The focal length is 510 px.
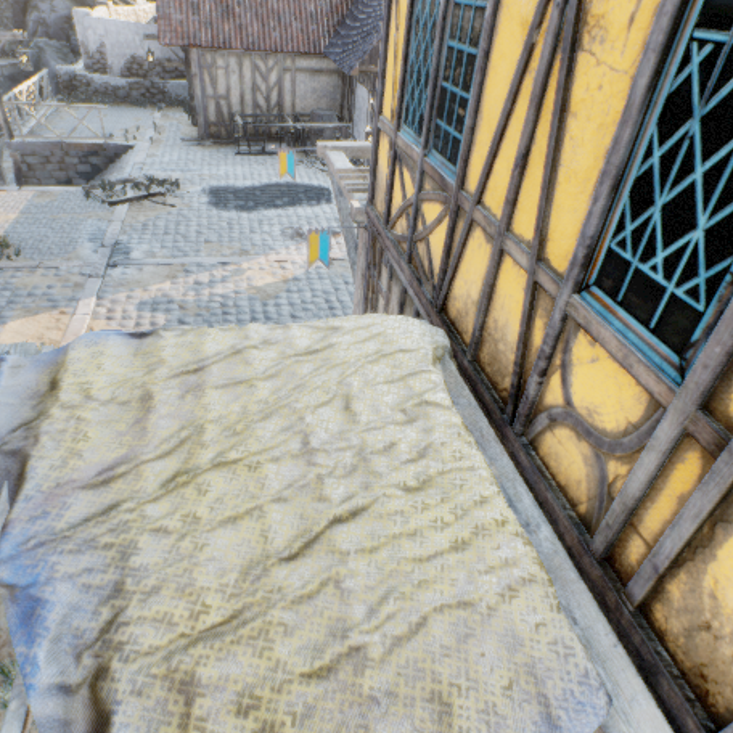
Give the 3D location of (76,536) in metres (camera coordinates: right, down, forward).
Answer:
(-1.26, 0.74, 2.21)

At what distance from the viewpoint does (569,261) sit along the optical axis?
2412 mm

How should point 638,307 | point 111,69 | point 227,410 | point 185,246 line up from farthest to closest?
point 111,69 > point 185,246 > point 227,410 > point 638,307

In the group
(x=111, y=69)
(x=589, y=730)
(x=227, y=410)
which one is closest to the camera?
(x=589, y=730)

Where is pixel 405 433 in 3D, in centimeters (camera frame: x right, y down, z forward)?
(22, 38, 289)

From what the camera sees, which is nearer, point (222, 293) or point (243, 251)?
point (222, 293)

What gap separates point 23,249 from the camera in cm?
1092

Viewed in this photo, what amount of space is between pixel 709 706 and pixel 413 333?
8.30 ft

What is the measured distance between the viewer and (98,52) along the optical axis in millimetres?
21790

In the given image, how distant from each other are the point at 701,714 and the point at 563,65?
271cm

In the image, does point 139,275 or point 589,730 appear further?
point 139,275

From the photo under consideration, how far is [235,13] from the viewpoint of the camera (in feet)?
56.3

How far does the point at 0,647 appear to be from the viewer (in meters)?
4.67

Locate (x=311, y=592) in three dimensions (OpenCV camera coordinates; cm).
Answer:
(-23, 93, 210)

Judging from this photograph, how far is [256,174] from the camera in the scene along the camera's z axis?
16078 millimetres

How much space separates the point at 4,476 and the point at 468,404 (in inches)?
101

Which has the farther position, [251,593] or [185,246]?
[185,246]

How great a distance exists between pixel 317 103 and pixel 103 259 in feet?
37.8

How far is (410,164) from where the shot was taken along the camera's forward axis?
451cm

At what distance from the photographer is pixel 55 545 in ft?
7.11

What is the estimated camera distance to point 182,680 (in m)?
1.81

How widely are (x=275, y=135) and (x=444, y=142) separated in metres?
17.2

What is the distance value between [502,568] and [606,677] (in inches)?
21.0
